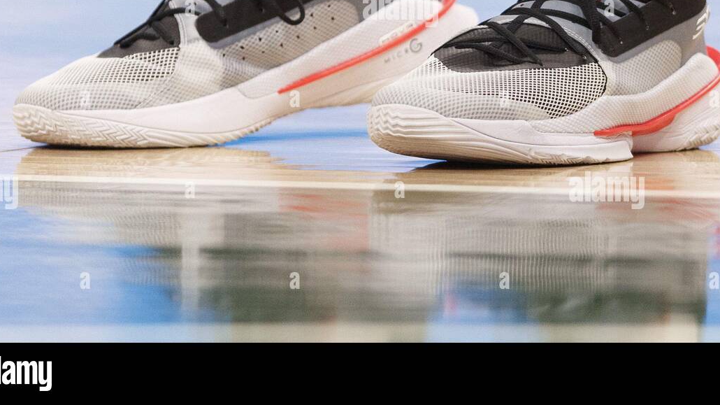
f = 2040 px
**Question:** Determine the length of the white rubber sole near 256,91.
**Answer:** 0.28 m

